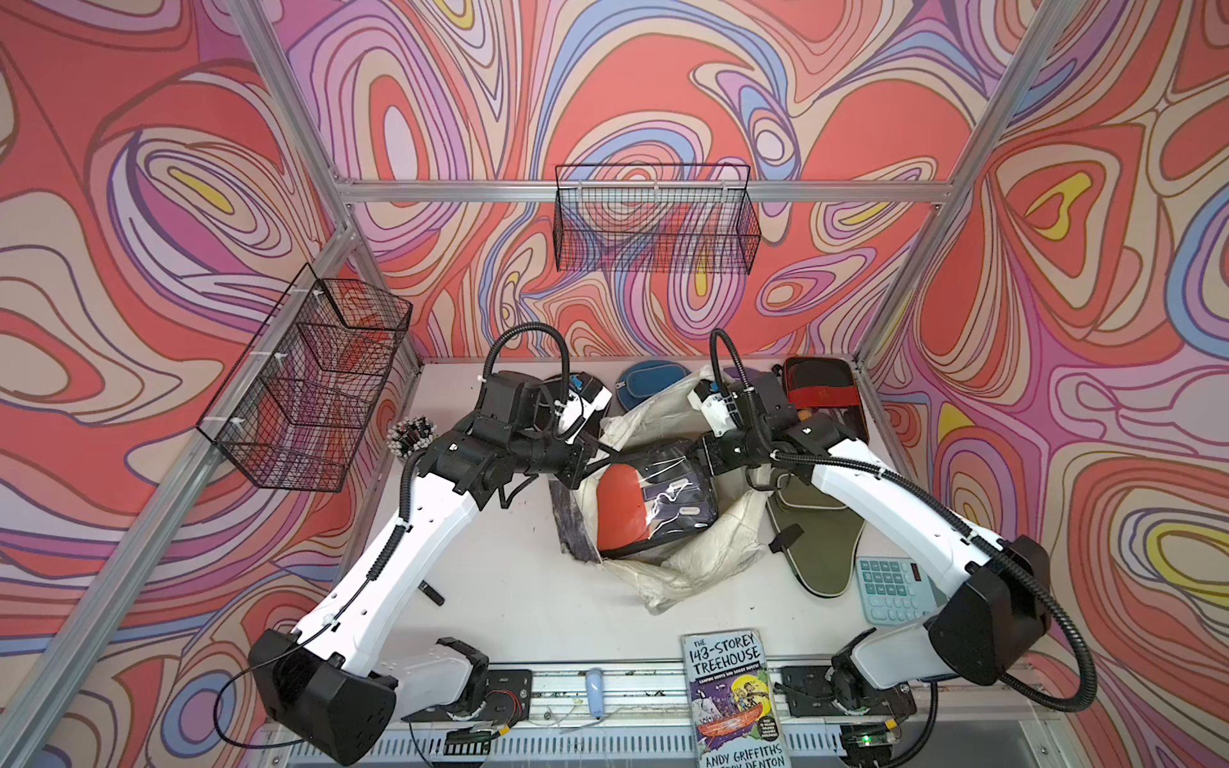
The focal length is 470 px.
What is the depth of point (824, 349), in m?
1.262
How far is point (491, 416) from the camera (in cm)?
54.6
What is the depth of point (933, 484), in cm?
101.4
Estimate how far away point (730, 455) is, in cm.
69.3
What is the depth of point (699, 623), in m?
0.818
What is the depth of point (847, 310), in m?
1.157
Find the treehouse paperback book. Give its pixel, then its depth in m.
(730, 672), 0.746 m
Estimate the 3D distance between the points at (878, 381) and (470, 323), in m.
1.052
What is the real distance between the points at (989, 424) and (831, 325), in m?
0.447
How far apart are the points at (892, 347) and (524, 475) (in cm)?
98.8
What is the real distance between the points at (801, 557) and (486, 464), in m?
0.649
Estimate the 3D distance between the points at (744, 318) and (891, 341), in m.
0.360
